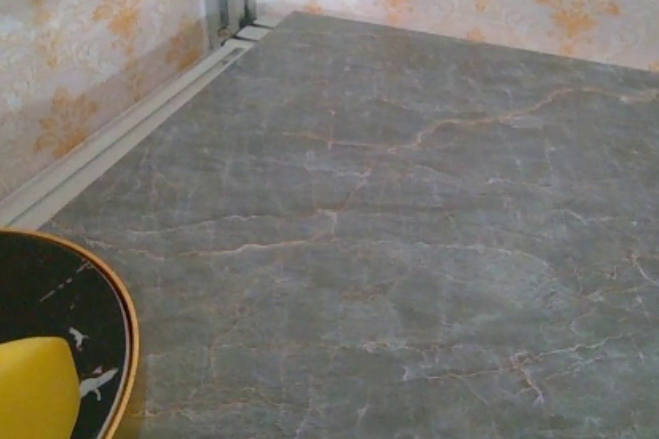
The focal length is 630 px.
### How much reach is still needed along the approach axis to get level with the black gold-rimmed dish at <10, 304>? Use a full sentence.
Projected onto the approach axis, the distance from the fingertips to the black gold-rimmed dish at <10, 304> comes to 105 mm.

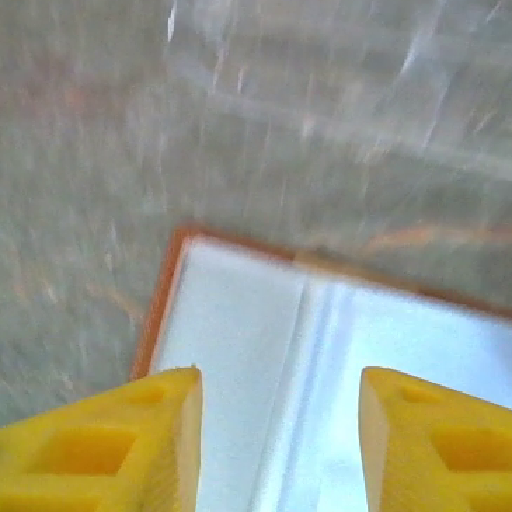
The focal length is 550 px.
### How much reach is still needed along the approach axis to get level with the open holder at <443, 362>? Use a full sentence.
Projected onto the approach axis, the distance from the fingertips to the open holder at <443, 362> comes to 47 mm.

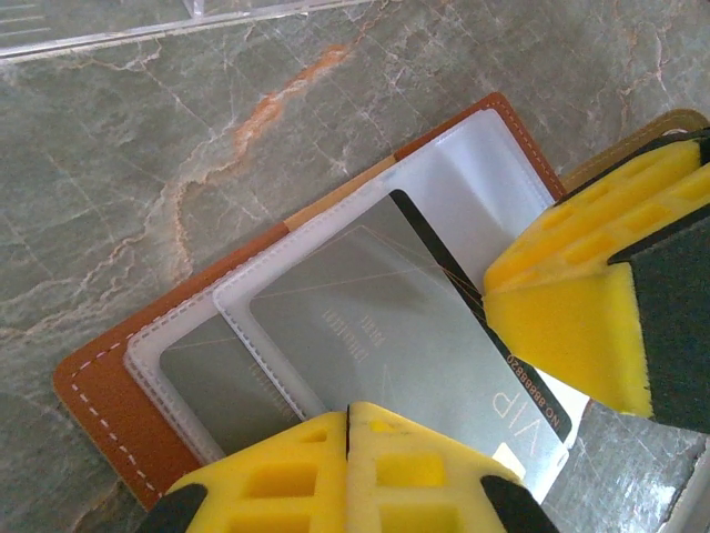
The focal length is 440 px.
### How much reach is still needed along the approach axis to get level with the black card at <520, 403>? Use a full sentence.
Projected onto the approach axis, the distance from the fingertips to the black card at <520, 403> comes to 24 mm.

